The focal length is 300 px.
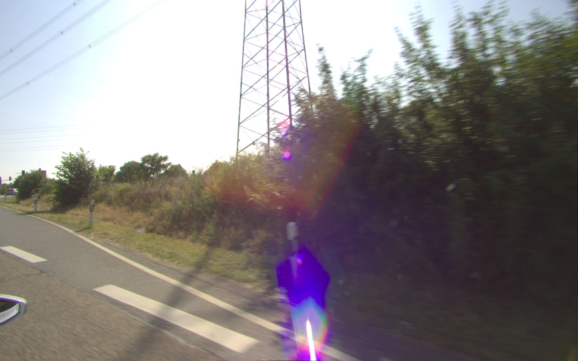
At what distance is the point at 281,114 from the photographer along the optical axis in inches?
269

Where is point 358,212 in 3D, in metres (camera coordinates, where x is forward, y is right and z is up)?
(5.22, 1.22, -0.45)

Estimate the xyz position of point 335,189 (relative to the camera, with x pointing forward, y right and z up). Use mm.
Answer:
(5624, 873, -57)

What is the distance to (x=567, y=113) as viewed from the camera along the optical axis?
3647 mm

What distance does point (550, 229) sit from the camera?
4.14 m

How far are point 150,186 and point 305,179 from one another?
46.7 feet

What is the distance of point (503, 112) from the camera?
3.90 m

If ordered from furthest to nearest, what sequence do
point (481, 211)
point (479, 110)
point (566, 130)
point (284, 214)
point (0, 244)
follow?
point (0, 244), point (284, 214), point (481, 211), point (479, 110), point (566, 130)

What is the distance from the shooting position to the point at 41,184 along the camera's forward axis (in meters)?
34.4

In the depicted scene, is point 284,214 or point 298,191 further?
point 284,214

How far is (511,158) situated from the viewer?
397 centimetres

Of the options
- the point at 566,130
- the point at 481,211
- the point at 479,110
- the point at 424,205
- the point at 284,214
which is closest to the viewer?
the point at 566,130

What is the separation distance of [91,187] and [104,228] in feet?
43.2

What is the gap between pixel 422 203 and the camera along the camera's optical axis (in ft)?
17.8

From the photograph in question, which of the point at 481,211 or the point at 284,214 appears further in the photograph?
the point at 284,214

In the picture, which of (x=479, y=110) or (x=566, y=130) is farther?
(x=479, y=110)

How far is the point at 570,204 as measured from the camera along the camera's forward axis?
3760mm

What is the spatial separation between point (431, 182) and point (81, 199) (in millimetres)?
25710

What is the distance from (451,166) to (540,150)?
4.70ft

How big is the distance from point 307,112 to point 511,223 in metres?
3.64

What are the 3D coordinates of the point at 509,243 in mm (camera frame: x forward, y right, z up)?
(3866, 2875, -723)

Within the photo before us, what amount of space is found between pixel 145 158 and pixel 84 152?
56.6 meters

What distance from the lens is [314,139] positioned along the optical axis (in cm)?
678
